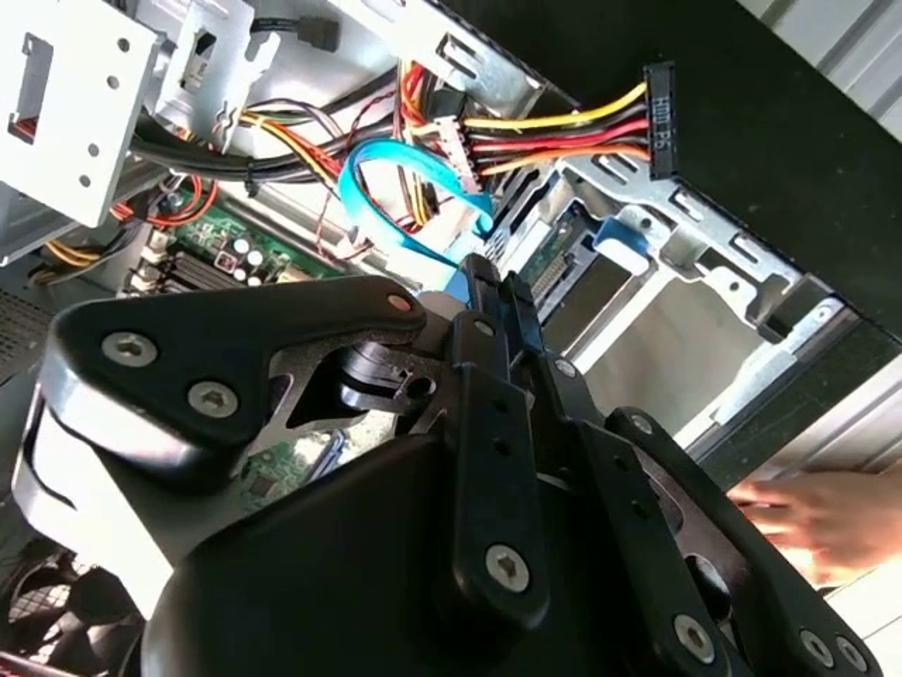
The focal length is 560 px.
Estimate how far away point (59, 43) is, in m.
0.138
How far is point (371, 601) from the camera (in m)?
0.062
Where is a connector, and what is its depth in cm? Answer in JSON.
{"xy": [658, 74], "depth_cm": 11.3}
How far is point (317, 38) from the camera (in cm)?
27.5
